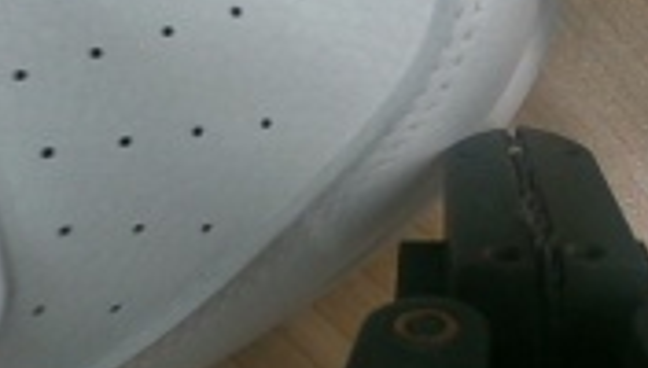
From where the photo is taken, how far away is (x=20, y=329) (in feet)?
0.324

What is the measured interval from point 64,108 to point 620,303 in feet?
0.215

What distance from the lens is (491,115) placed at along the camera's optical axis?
4.55 inches

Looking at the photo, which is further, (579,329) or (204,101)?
(204,101)

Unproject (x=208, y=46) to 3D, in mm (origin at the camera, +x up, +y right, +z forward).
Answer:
(17, -14, 100)

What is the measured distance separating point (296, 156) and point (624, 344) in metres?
0.050

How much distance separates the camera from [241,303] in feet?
0.356

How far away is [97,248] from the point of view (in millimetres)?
99

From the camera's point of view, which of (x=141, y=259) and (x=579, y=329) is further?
(x=141, y=259)

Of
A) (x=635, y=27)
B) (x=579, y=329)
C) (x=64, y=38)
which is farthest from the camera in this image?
(x=635, y=27)

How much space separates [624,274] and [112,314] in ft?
0.199

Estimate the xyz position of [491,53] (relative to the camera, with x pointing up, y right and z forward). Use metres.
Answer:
(0.018, 0.024, 0.111)

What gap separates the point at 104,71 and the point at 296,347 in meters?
0.065

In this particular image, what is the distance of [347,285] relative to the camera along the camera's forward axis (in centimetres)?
14.1

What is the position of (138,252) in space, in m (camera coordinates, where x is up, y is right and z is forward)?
(-0.008, -0.022, 0.101)

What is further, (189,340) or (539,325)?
(189,340)

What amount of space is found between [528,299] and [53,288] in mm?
55

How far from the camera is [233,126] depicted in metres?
0.101

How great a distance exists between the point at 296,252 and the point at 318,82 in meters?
0.023

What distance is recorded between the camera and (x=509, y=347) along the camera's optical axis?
0.251ft

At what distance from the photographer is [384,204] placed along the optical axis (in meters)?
0.111

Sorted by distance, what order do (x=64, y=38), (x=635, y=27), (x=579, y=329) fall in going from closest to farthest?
(x=579, y=329)
(x=64, y=38)
(x=635, y=27)

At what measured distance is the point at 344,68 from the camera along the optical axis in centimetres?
10.5
